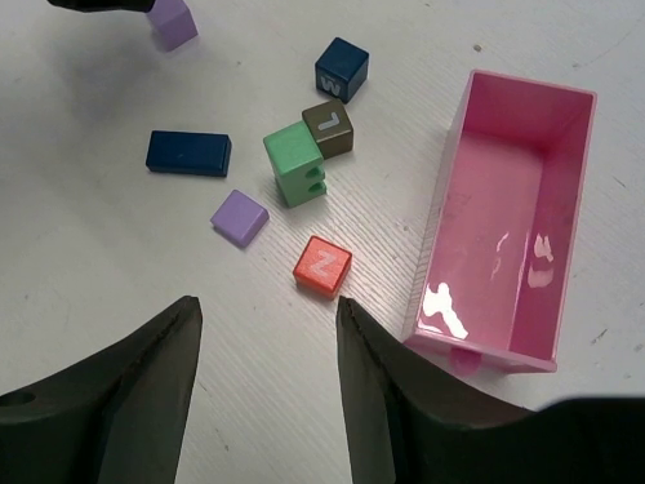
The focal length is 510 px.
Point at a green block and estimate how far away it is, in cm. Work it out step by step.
Pixel: (296, 156)
Edge pixels: (274, 173), (320, 154)
Size in the image = sqrt((320 - 274)^2 + (173 - 154)^2) = 50 px
Physical size ≈ 3.0 cm
Depth = focal length * physical size / size in the image = 510 * 3.0 / 50 = 30.6 cm
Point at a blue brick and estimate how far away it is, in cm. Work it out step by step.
Pixel: (176, 152)
Edge pixels: (149, 150), (229, 156)
Size in the image = sqrt((229 - 149)^2 + (156 - 150)^2) = 80 px
Physical size ≈ 6.2 cm
Depth = focal length * physical size / size in the image = 510 * 6.2 / 80 = 39.5 cm
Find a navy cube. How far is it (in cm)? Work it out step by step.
Pixel: (342, 69)
Edge pixels: (329, 93), (354, 45)
Size in the image = sqrt((354 - 329)^2 + (93 - 45)^2) = 54 px
Physical size ≈ 3.8 cm
Depth = focal length * physical size / size in the image = 510 * 3.8 / 54 = 35.9 cm
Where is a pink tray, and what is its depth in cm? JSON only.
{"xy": [490, 278], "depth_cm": 34.0}
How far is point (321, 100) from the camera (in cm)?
39.1
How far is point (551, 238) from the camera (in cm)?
30.7
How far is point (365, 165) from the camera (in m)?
0.373
